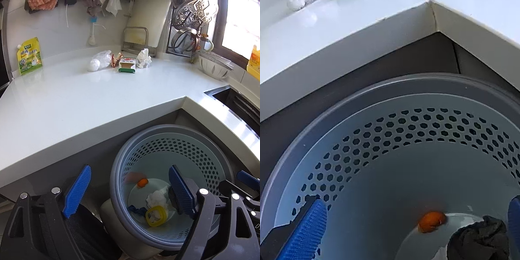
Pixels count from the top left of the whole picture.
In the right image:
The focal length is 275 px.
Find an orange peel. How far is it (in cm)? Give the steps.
Pixel: (431, 220)
Edges: (417, 230), (443, 213)
Apparent size = √((443 − 417)² + (230 − 213)²) = 31 px
Real size ≈ 5.0 cm
Depth = focal length × real size / apparent size = 275 × 5.0 / 31 = 44.4 cm
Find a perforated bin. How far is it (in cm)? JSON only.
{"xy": [416, 116], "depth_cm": 29.9}
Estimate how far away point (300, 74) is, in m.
0.241
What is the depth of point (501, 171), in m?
0.281
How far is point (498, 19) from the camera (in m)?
0.182
